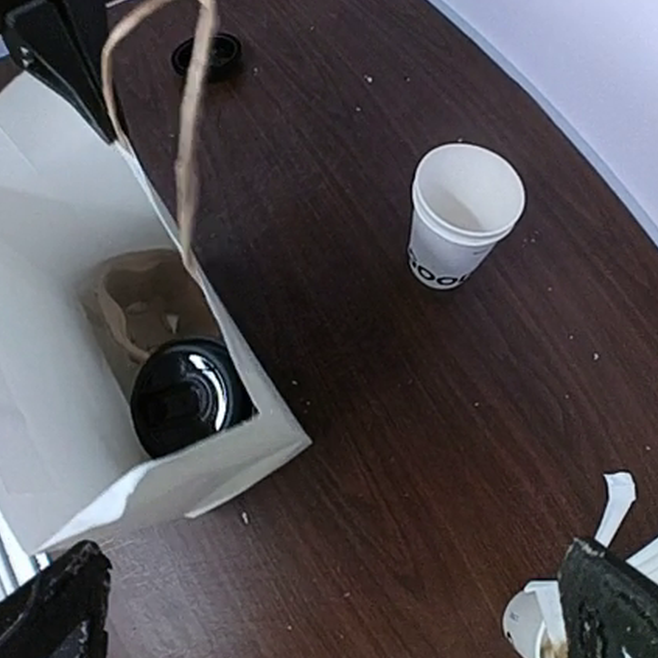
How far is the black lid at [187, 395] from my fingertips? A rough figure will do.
about 23 cm
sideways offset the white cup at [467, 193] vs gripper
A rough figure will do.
right by 11 cm
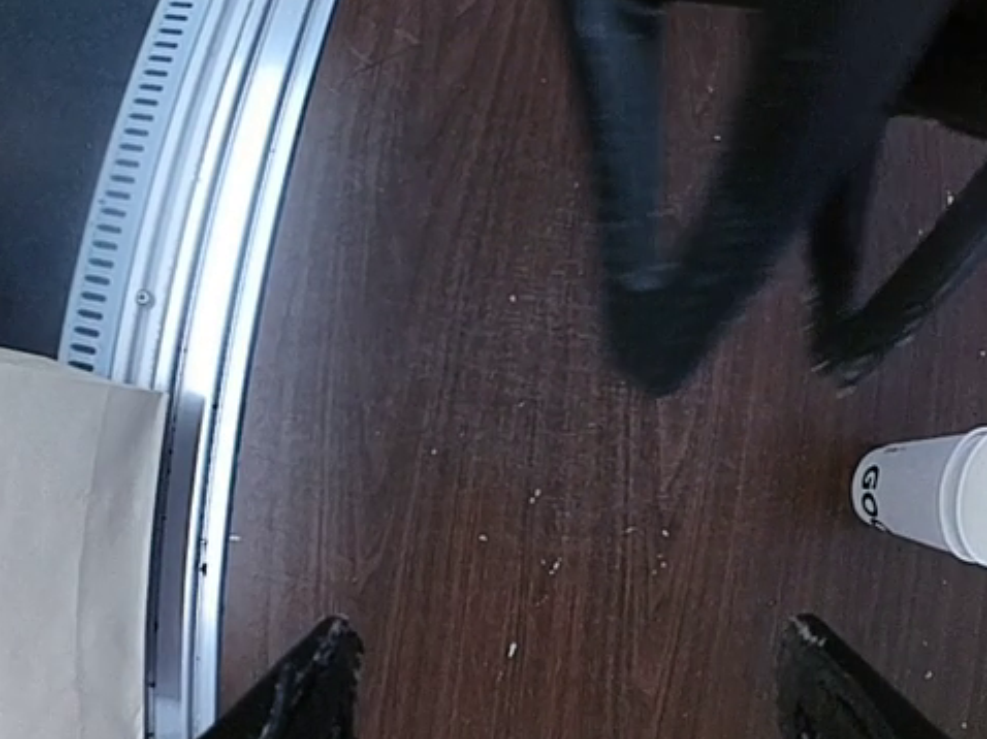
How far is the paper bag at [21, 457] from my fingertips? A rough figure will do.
about 27 cm
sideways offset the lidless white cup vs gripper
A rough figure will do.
right by 24 cm
